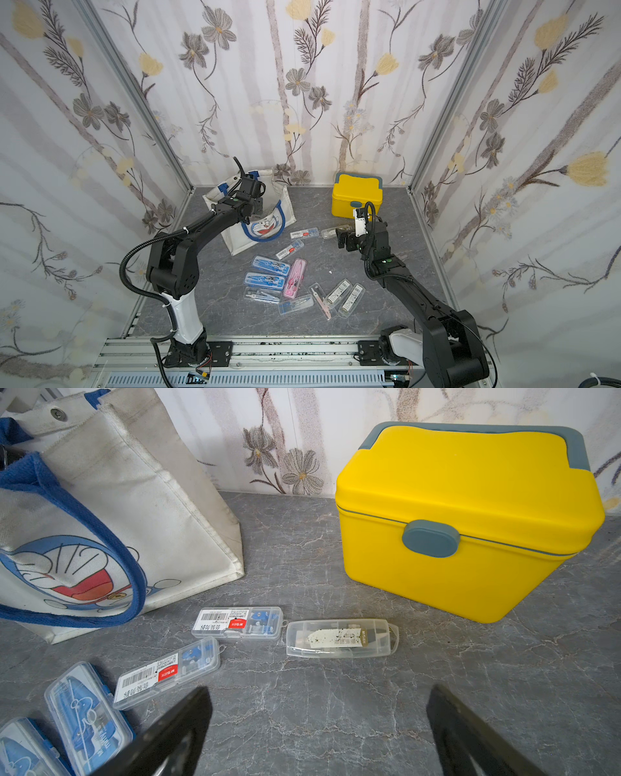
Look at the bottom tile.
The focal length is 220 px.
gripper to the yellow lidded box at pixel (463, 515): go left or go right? right
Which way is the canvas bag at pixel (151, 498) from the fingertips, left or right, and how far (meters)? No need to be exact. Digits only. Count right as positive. -0.19
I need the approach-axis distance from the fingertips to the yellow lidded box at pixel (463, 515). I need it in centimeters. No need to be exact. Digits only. 12
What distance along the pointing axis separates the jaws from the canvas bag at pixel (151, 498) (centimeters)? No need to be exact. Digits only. 19
